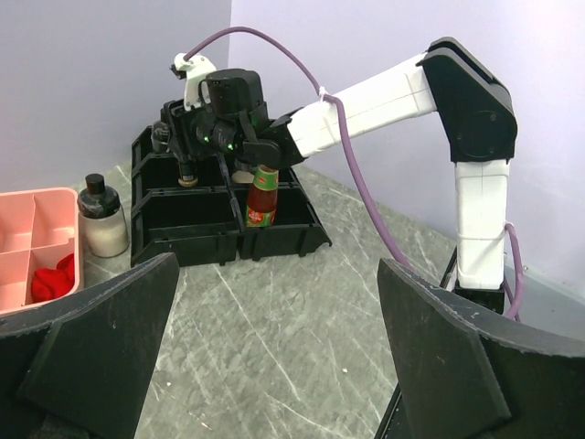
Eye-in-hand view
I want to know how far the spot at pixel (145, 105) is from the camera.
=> 783 millimetres
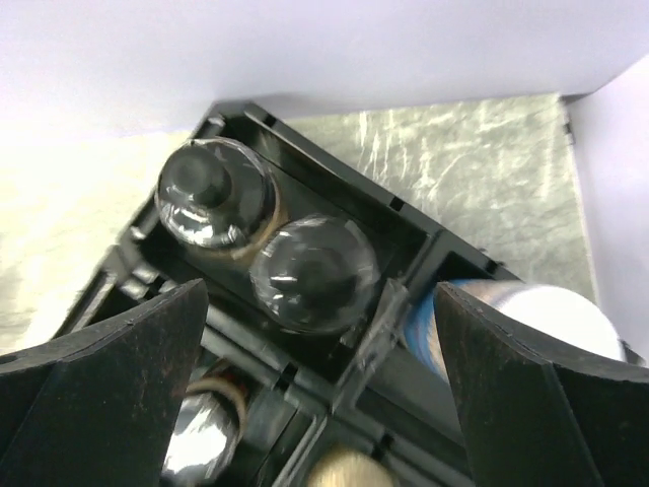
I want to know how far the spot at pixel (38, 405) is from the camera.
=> 67 millimetres
